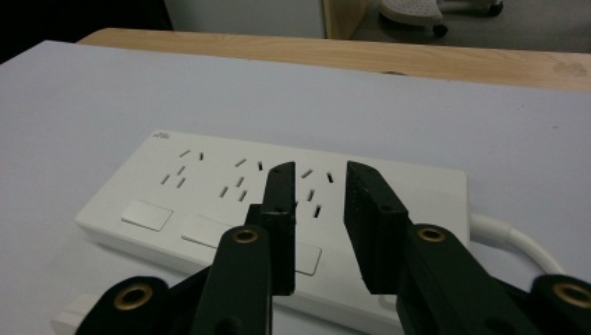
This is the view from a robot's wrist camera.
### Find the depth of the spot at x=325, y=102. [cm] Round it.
Approx. 26 cm

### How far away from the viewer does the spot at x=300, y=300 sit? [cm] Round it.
Approx. 13 cm

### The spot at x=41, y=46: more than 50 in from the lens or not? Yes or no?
No

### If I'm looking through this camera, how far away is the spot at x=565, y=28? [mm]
Approx. 1389 mm

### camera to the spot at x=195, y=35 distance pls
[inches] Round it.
Approx. 18 in

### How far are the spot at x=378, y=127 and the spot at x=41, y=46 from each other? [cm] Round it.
Approx. 56 cm

